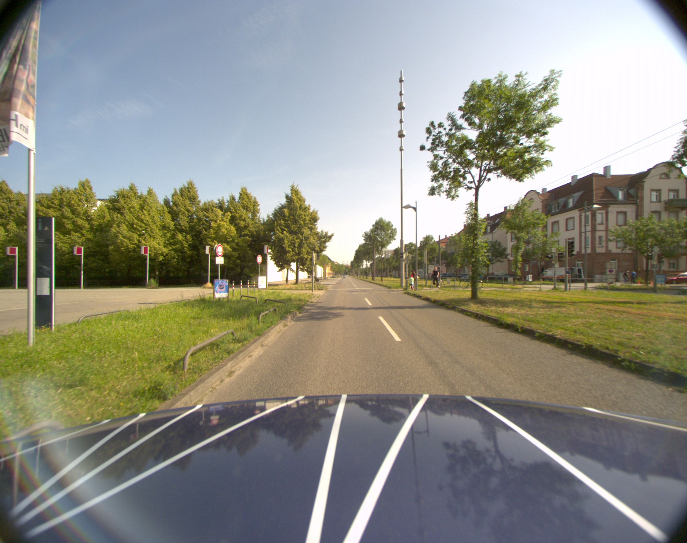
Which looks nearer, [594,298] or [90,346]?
[90,346]

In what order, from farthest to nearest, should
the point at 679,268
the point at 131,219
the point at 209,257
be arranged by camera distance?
the point at 679,268 > the point at 131,219 > the point at 209,257

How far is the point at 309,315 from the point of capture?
967 centimetres

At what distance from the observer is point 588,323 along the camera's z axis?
6681 mm

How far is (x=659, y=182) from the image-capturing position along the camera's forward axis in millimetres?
36036

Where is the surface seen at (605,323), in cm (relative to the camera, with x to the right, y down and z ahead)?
(709, 132, 656)

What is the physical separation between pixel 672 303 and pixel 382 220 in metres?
28.0

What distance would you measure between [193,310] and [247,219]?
2200 cm

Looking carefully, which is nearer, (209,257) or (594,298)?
(594,298)

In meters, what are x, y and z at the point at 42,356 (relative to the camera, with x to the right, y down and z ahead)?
(-5.36, 1.46, 4.27)

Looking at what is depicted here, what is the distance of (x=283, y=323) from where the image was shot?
7.50 m

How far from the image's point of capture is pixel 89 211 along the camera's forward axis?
24973 millimetres

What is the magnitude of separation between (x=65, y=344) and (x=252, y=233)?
24882 millimetres

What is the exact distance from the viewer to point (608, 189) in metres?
37.4

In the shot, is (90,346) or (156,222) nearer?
(90,346)

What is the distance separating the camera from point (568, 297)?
13888 mm

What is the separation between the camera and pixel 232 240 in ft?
85.6

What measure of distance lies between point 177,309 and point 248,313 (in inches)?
116

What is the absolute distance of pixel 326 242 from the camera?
31.0 metres

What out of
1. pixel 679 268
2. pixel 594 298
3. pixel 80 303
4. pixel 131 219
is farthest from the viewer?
pixel 679 268

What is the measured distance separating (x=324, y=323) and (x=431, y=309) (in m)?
4.92

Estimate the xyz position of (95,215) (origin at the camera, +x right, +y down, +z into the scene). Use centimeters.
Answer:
(-2621, -610, 2538)

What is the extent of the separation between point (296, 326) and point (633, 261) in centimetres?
5341
